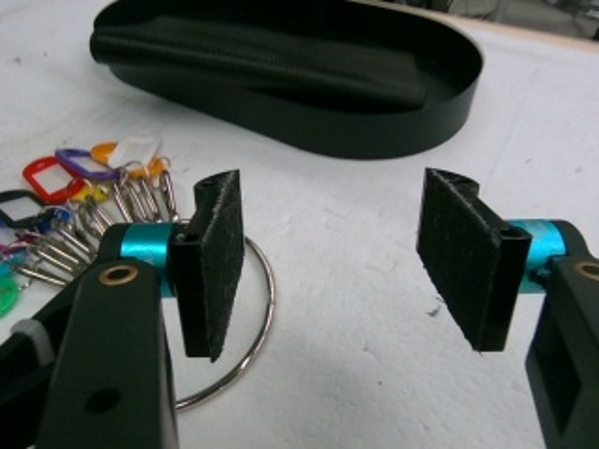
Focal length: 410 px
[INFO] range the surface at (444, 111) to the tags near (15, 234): 221mm
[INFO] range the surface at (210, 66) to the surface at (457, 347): 182mm
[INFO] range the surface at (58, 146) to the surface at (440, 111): 224mm
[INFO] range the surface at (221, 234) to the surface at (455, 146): 187mm
